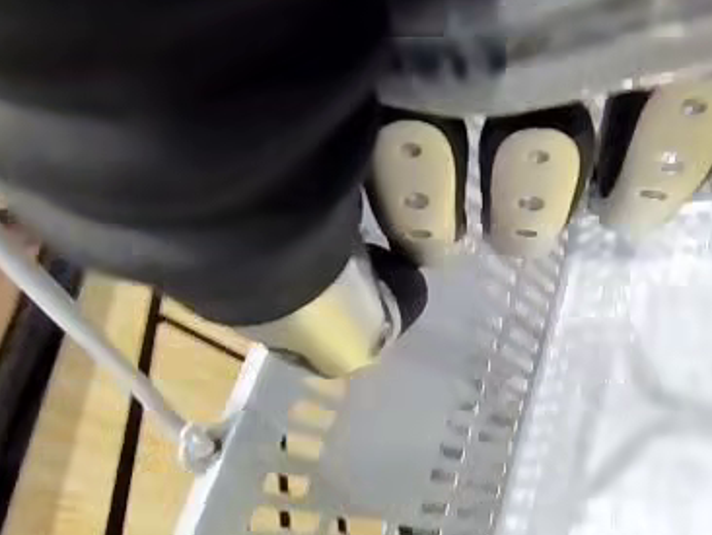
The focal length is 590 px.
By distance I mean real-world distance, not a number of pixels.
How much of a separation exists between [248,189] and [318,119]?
0.010m

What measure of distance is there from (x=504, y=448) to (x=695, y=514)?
3.70 inches

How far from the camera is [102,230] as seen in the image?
0.217 ft

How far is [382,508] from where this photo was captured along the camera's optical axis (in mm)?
242

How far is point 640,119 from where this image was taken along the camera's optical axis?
8.0 centimetres

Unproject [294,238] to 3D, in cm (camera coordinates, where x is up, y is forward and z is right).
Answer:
(0.3, 7.1, -0.7)

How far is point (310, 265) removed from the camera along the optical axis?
7.7 cm

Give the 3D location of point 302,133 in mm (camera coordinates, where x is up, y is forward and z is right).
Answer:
(14, 62, -5)

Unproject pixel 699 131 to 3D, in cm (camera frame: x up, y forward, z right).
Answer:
(2.0, 7.9, 4.9)

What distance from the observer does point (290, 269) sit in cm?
7.5

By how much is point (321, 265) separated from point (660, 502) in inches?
10.27

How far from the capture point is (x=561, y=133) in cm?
8.2

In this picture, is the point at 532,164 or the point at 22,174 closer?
the point at 22,174

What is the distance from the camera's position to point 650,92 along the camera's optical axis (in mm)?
77

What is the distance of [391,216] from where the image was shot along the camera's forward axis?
0.331 ft

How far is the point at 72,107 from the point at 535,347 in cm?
30.7

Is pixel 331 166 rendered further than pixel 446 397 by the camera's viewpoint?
No

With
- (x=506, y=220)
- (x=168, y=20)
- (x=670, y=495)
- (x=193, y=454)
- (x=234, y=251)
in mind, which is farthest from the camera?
(x=670, y=495)

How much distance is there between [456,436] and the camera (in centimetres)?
27.8

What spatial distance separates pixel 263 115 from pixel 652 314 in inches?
11.81

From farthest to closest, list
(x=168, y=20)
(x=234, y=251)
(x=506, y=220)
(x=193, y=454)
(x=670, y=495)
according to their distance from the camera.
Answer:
(x=670, y=495), (x=193, y=454), (x=506, y=220), (x=234, y=251), (x=168, y=20)

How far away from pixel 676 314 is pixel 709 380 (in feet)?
0.128

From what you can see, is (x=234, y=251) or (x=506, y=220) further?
(x=506, y=220)
